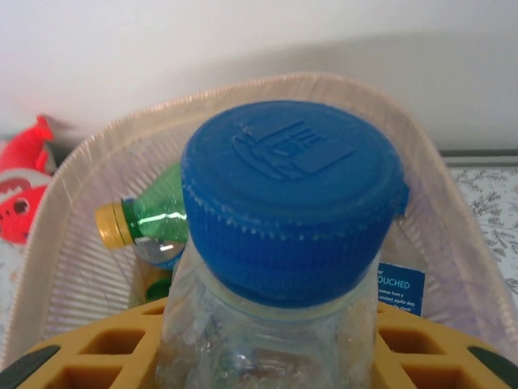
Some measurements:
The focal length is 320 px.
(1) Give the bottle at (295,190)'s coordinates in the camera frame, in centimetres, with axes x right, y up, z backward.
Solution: (0.6, 0.1, -5.7)
